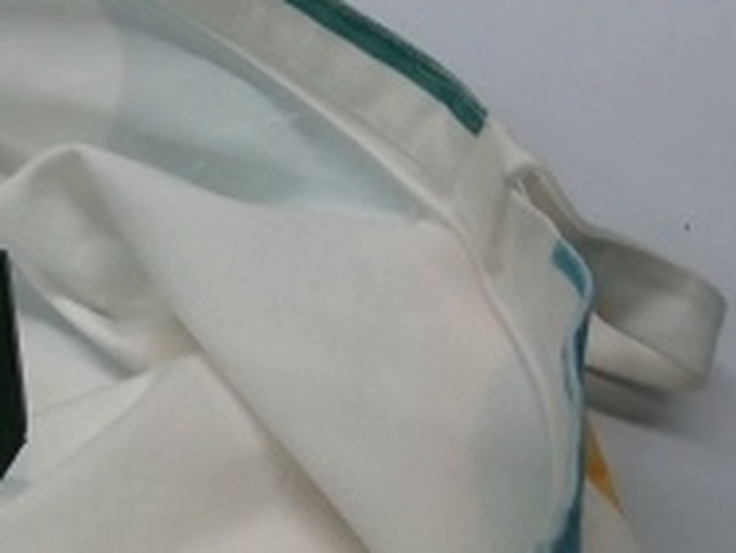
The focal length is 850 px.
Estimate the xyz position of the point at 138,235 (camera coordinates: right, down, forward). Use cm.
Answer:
(-6.3, -1.1, 22.7)

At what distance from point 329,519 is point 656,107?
21.6cm

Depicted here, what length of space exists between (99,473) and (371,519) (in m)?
0.063

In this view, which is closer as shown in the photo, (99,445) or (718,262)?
(99,445)

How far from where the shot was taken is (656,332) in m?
0.229

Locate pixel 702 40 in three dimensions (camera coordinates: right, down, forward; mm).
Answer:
(139, -99, 357)

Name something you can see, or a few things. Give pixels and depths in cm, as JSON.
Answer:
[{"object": "strap", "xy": [660, 321], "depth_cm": 22.9}]

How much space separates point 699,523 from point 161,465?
0.144 metres

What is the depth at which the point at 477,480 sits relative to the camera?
0.631 feet

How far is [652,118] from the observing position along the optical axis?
0.330m

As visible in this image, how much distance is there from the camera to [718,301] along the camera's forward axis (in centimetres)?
23.1

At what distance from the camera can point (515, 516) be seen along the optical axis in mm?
188

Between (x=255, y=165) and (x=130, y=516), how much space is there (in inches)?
4.45

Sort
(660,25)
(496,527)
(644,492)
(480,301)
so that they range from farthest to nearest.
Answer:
(660,25) > (644,492) > (480,301) > (496,527)

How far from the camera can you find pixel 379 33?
9.16 inches

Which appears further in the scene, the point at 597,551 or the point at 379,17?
the point at 379,17

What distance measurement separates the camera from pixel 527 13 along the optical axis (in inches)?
14.50

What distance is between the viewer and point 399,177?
0.242m
